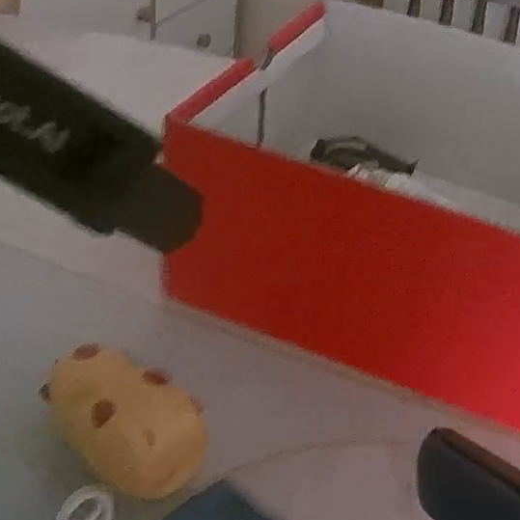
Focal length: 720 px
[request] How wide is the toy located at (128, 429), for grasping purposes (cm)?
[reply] It measures about 4.7 centimetres.
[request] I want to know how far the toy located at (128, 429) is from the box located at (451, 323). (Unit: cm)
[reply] 14.5 centimetres or so.
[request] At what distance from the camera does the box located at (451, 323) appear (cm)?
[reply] Depth: 29.6 centimetres.
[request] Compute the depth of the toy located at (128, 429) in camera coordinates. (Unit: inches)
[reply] Depth: 10.2 inches.
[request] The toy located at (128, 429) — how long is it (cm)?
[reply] Estimated 7.2 centimetres.
